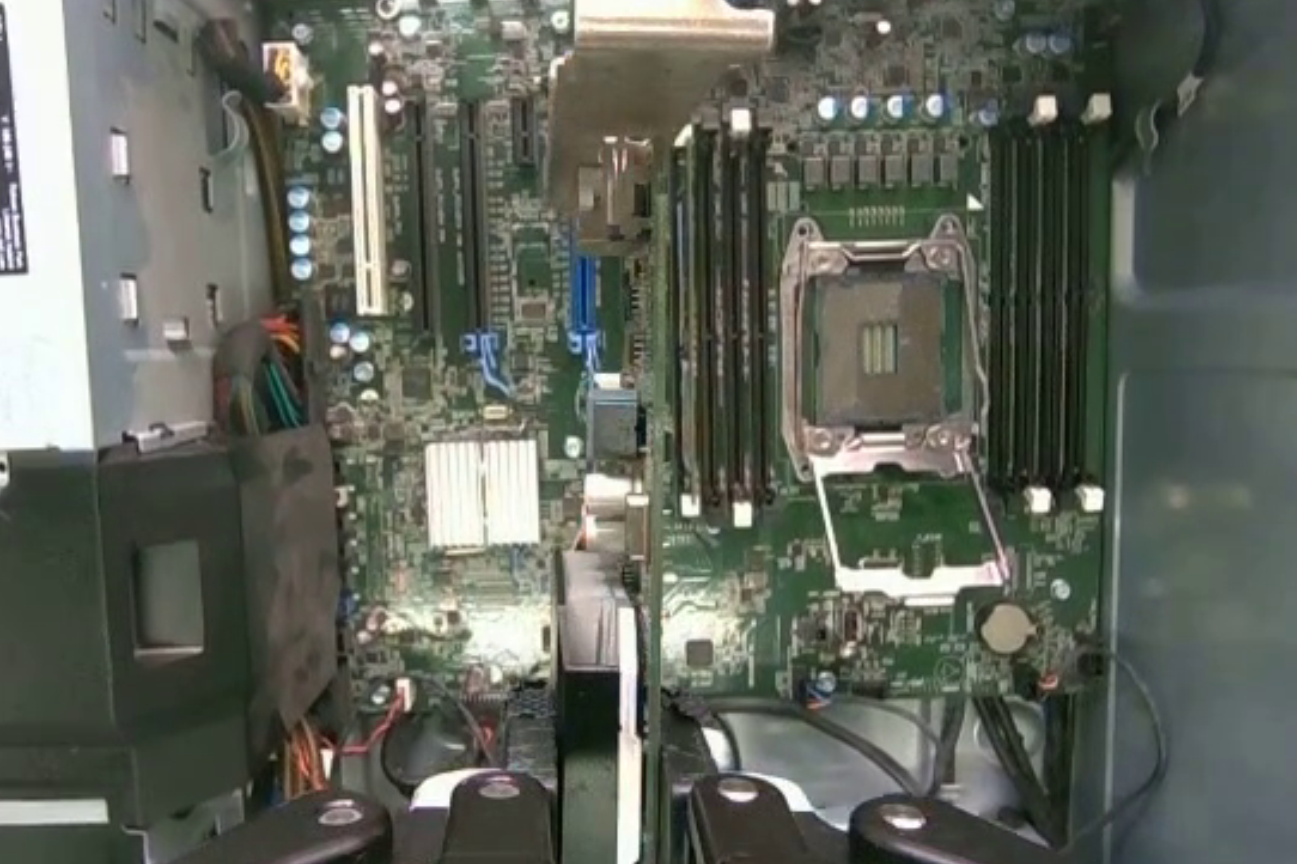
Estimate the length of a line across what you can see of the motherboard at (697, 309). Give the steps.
True span ≈ 30.7 cm
Edge pixels: (320, 318), (1105, 300)
Span in the image = √((1105 - 320)² + (318 - 300)²) = 785 px
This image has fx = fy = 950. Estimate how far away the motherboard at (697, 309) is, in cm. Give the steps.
Depth = focal length · true span / span in the image = 950 · 30.7 / 785 = 37.2 cm
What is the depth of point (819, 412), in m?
0.370
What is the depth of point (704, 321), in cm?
36.8
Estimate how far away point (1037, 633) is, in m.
0.376
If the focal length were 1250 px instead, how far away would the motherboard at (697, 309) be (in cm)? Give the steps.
Depth = focal length · true span / span in the image = 1250 · 30.7 / 785 = 48.9 cm
